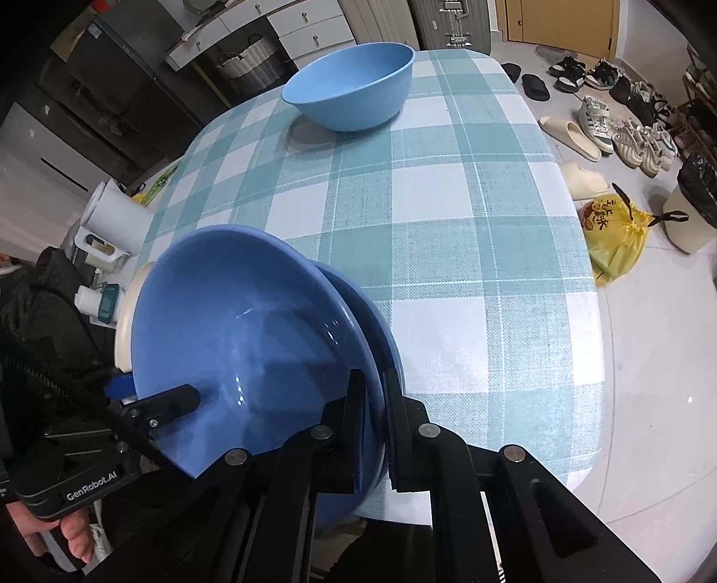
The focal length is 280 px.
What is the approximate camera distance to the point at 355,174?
29.4 centimetres

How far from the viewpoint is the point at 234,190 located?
0.37m

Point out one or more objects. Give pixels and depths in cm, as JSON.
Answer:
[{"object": "table", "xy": [447, 201], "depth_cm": 24.6}]

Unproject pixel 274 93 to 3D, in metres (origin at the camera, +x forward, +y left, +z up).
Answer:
(0.469, 0.187, 0.435)

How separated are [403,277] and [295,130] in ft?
1.01

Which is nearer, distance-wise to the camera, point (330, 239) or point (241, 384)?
point (241, 384)

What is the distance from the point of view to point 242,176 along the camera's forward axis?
0.37m

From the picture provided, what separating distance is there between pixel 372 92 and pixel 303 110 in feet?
0.27

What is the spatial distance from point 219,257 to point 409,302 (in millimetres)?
149

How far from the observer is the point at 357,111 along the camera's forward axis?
0.26 metres

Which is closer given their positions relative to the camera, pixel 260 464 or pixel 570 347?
pixel 260 464

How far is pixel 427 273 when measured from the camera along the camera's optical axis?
0.23 meters

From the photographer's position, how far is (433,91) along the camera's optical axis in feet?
1.03

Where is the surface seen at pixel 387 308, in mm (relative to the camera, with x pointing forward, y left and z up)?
(229, -24, -14)

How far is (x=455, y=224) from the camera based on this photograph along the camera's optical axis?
0.23 meters

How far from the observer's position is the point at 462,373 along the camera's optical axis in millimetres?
193

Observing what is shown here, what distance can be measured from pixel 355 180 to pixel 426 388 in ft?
0.74

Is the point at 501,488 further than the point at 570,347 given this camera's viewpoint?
No
